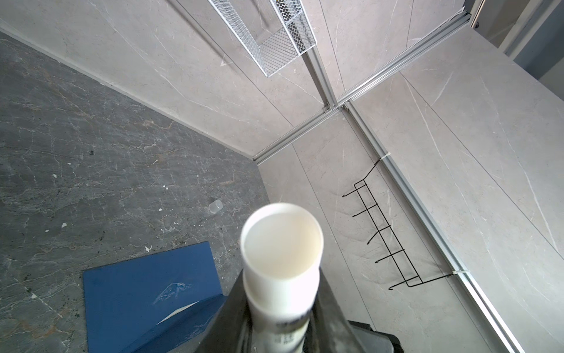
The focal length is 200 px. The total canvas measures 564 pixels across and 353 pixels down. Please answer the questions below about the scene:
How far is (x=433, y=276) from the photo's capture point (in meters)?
0.59

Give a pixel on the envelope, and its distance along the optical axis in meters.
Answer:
(147, 284), 0.307 meters

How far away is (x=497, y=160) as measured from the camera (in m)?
0.59

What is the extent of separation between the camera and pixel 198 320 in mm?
327

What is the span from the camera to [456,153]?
0.64 meters

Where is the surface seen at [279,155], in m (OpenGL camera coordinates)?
(-0.010, 0.051, -0.939)

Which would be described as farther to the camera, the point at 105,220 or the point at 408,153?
the point at 408,153

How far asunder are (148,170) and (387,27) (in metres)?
0.79

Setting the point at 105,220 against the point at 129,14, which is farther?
the point at 129,14

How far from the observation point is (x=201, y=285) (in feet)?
1.26

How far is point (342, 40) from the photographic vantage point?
0.61 m

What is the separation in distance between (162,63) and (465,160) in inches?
35.57

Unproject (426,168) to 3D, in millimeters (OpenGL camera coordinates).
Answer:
(493, -4, -670)

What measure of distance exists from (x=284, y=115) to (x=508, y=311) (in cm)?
84.3

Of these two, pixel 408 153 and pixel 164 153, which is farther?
pixel 408 153

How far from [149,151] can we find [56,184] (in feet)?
0.57

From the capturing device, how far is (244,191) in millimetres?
700

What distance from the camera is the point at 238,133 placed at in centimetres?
76.7
